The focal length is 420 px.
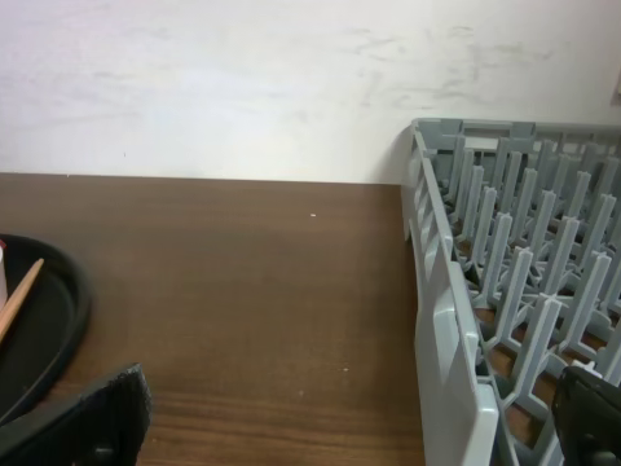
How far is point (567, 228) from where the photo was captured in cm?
32.4

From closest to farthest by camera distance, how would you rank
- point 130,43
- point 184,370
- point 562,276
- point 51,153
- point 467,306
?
point 467,306, point 184,370, point 562,276, point 130,43, point 51,153

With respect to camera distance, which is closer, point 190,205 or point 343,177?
point 190,205

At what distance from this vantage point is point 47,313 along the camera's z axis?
14.87 inches

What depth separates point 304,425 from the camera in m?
0.276

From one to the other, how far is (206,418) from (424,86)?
1.522ft

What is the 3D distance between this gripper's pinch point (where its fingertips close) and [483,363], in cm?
12.2

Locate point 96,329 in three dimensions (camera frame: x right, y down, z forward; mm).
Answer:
(-179, 81, 366)

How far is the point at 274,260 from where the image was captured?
17.78 inches

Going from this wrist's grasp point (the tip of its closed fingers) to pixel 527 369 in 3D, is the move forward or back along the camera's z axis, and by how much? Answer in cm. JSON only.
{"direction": "forward", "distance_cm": 16.5}

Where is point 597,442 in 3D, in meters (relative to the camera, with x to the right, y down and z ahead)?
(0.055, 0.040, 0.076)

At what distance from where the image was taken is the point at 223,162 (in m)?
0.637

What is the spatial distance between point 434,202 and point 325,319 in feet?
0.447

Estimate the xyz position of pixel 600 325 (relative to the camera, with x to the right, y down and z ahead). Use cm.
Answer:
(23.7, 7.6, 32.2)

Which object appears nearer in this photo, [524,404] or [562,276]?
[524,404]

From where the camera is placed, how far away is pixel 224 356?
1.092ft

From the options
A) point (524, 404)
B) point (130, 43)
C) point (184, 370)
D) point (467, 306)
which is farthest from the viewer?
point (130, 43)

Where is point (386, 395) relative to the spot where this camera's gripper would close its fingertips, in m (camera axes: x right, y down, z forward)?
(0.046, 0.080, 0.198)

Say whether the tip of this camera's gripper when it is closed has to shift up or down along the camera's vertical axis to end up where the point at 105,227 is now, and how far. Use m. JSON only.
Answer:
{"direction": "up", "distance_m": 0.042}

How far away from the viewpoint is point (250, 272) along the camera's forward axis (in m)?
0.433

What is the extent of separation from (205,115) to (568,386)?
590 millimetres

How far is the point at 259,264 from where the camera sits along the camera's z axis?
1.459 ft

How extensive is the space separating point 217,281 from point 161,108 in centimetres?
31.3

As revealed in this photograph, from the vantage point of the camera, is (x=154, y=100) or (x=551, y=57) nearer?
(x=551, y=57)

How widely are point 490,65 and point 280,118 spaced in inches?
11.32

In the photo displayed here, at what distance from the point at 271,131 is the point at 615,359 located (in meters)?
0.488

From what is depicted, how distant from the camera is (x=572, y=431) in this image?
0.084 meters
